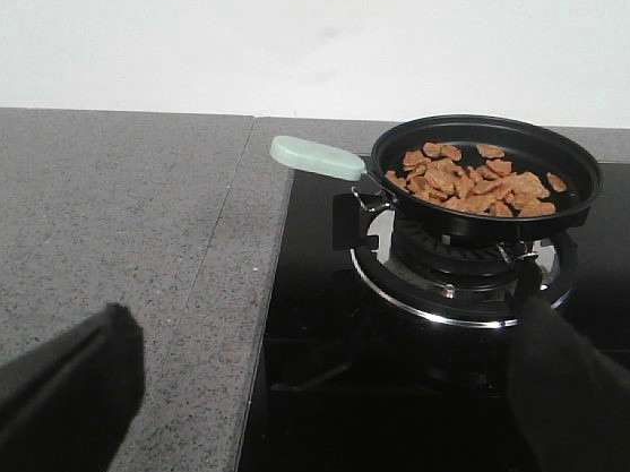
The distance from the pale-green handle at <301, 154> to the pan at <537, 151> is 8 in.
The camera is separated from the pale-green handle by 14 in.
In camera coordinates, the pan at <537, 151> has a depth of 18 in.
